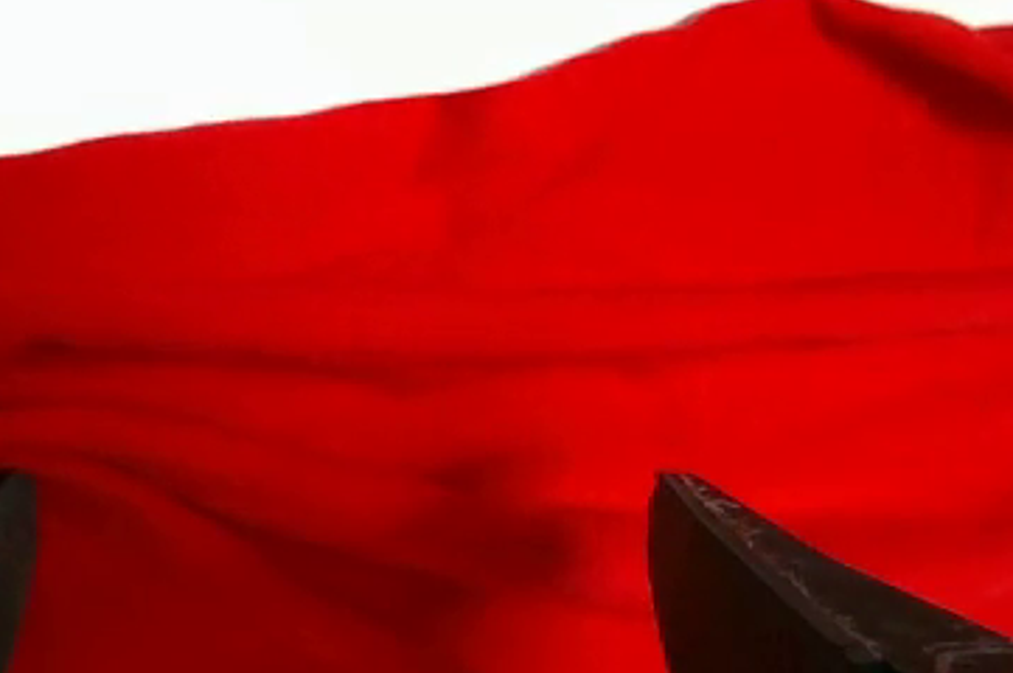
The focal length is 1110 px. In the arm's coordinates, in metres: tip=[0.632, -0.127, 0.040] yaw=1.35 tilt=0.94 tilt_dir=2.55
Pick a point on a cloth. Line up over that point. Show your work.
Cloth: pixel (349, 377)
Going straight down, the gripper lands at: (284, 479)
Offset right in the image: about 0.010 m
Offset up in the image: about 0.016 m
Image right, in the arm's axes = (cos(yaw), sin(yaw)) = (cos(1.35), sin(1.35)) = (0.219, 0.976)
Image up, in the arm's axes = (-sin(yaw), cos(yaw)) = (-0.976, 0.219)
Move = offset right * image right + offset up * image up = 0.010 * (0.219, 0.976) + 0.016 * (-0.976, 0.219) = (-0.013, 0.013) m
New position = tip + move = (0.632, -0.127) + (-0.013, 0.013) = (0.619, -0.114) m
Distance to move = sqrt((-0.013)^2 + 0.013^2) = 0.018 m
Already lined up (within 0.02 m)? 0.018 < 0.02, so yes
